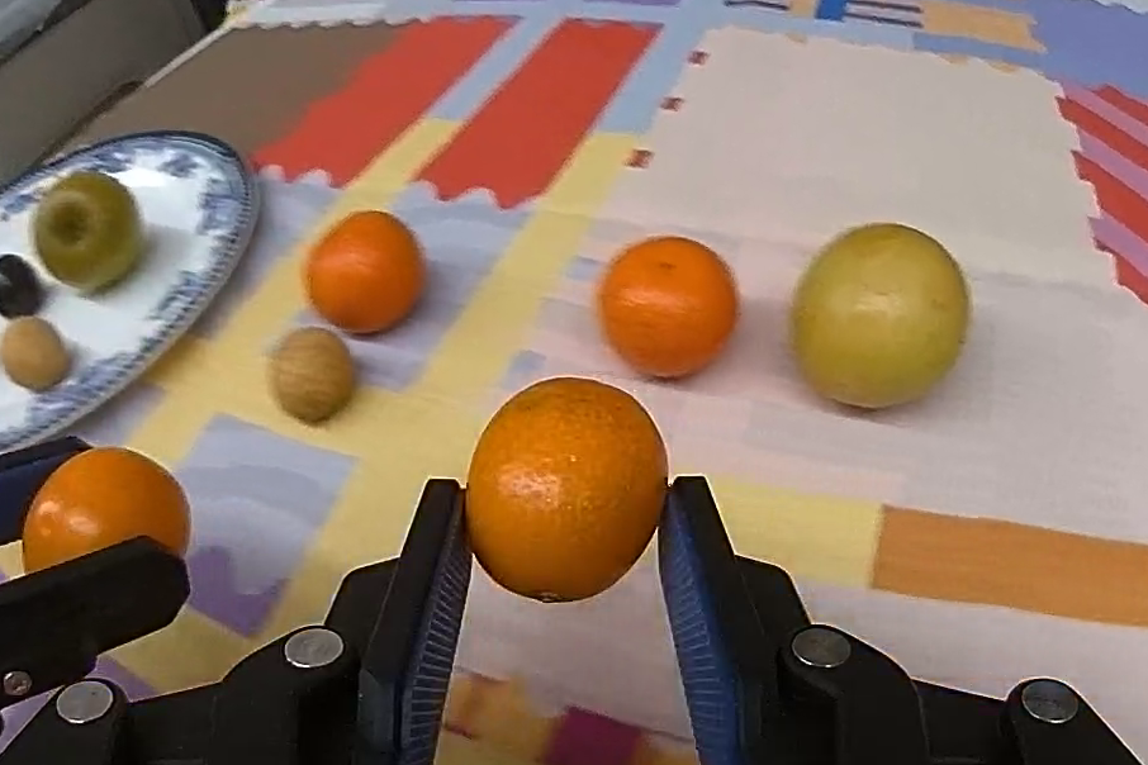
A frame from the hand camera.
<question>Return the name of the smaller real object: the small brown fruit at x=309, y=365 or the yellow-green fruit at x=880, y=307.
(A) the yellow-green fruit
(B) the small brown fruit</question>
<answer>(B)</answer>
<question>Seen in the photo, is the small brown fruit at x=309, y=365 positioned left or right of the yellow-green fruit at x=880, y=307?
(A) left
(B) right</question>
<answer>(A)</answer>
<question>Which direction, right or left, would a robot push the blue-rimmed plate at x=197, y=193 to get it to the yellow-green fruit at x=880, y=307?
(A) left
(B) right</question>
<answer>(B)</answer>
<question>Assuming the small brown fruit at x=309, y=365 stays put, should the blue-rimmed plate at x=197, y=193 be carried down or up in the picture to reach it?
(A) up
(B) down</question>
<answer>(B)</answer>
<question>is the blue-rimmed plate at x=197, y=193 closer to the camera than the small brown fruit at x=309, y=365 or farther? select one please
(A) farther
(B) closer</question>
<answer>(A)</answer>
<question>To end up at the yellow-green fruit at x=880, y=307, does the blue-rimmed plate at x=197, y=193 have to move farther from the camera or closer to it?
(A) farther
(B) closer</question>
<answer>(B)</answer>
